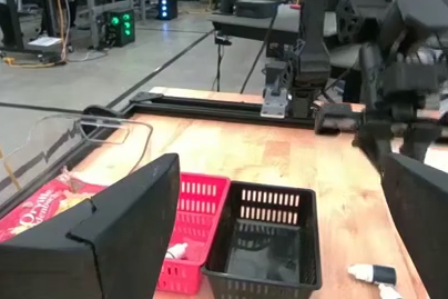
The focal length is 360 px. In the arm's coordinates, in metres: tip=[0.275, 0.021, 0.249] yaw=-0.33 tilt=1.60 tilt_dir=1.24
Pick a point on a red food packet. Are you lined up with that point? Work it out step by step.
Red food packet: pixel (64, 191)
Spot straight below the gripper: below the image
Offset right in the image ≈ -0.240 m
Offset up in the image ≈ 0.299 m
Image right, in the arm's axes = (cos(yaw), sin(yaw)) = (cos(-0.33), sin(-0.33)) = (0.946, -0.324)
Image up, in the arm's axes = (-sin(yaw), cos(yaw)) = (0.324, 0.946)
Move = offset right · image right + offset up · image up = -0.240 · (0.946, -0.324) + 0.299 · (0.324, 0.946) = (-0.130, 0.361) m
Target = tip + move = (0.275, 0.021) + (-0.130, 0.361) = (0.145, 0.382) m
Distance to move = √((-0.130)² + 0.361²) = 0.384 m
Lined up (within 0.02 m)? 0.384 ≥ 0.02, so no
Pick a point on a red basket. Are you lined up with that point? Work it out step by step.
Red basket: pixel (203, 188)
Spot straight below the gripper: below the image
Offset right in the image ≈ -0.063 m
Offset up in the image ≈ 0.313 m
Image right, in the arm's axes = (cos(yaw), sin(yaw)) = (cos(-0.33), sin(-0.33)) = (0.946, -0.324)
Image up, in the arm's axes = (-sin(yaw), cos(yaw)) = (0.324, 0.946)
Move = offset right · image right + offset up · image up = -0.063 · (0.946, -0.324) + 0.313 · (0.324, 0.946) = (0.042, 0.317) m
Target = tip + move = (0.275, 0.021) + (0.042, 0.317) = (0.317, 0.338) m
Distance to move = √(0.042² + 0.317²) = 0.320 m
Lined up (within 0.02 m)? 0.320 ≥ 0.02, so no
